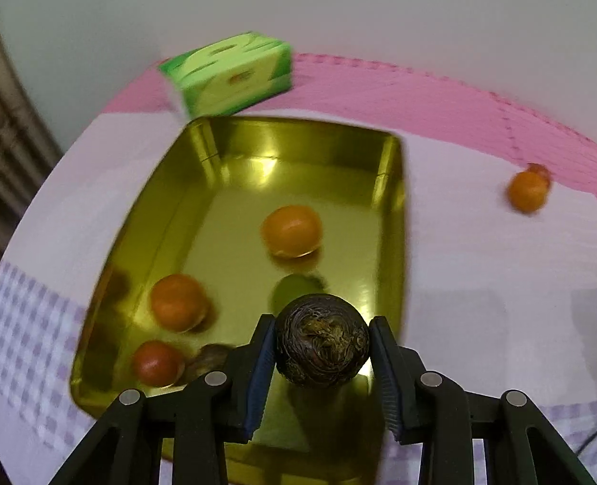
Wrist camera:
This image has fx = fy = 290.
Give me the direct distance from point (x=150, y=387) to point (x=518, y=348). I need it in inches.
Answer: 10.2 in
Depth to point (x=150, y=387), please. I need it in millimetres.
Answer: Roughly 162 mm.
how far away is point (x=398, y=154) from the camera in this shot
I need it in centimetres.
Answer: The camera is 19.8 cm from point (x=398, y=154).
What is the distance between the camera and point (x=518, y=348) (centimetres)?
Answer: That's 15.9 cm.
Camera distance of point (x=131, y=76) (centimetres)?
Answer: I'd say 47.0 cm.
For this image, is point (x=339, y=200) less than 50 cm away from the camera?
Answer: yes
